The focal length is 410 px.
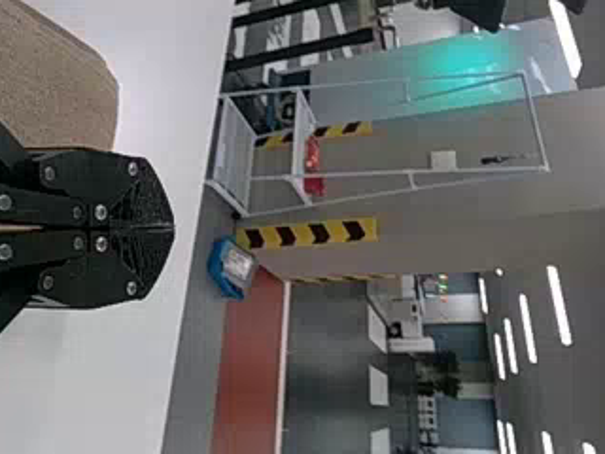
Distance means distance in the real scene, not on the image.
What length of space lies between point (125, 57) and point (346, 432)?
4.91 metres

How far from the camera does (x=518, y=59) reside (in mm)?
2232

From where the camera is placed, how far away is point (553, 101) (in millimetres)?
2054

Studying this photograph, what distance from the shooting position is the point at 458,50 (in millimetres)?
2372

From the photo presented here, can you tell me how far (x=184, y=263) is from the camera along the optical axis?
18.40 inches

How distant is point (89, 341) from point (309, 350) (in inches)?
135.14

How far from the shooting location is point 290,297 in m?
3.29

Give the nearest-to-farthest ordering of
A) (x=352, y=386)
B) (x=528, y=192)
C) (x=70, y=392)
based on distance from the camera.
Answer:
1. (x=70, y=392)
2. (x=528, y=192)
3. (x=352, y=386)

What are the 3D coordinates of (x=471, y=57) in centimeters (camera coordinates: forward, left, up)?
(232.4, -97.3, 97.2)

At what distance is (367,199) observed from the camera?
7.077 ft

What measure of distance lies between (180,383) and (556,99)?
229.9 cm

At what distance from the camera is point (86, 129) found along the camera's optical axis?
0.956ft

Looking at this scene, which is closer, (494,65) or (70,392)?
(70,392)

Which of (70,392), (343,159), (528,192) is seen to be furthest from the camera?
(343,159)

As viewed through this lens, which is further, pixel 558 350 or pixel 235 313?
pixel 558 350

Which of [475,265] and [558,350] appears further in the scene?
[558,350]

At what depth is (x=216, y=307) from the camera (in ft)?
7.13

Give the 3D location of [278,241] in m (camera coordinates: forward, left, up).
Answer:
(2.295, 0.131, -0.080)

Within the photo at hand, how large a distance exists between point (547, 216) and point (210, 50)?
71.36 inches

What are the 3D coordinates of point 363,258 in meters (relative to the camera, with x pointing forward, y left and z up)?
(2.436, -0.365, -0.186)

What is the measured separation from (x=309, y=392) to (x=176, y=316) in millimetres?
3351

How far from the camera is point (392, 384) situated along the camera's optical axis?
8.38 m

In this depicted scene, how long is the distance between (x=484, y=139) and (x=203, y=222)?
150.2cm
